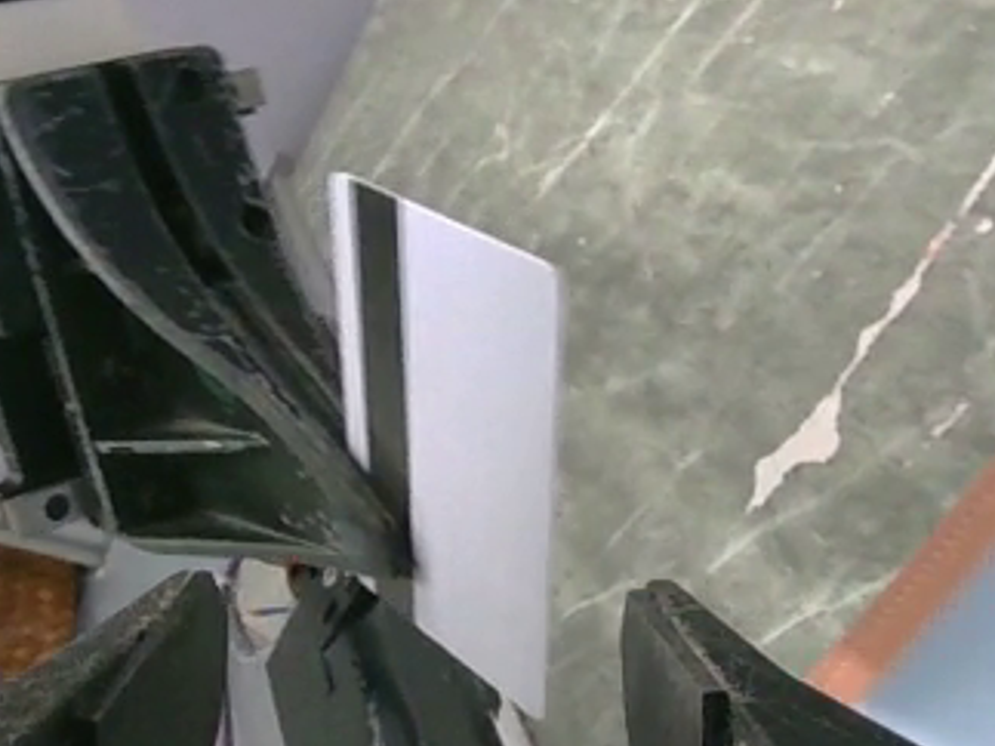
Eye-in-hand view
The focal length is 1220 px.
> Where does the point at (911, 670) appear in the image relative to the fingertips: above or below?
below
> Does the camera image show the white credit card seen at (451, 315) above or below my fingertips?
above
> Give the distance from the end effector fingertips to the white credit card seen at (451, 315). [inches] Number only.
2.0
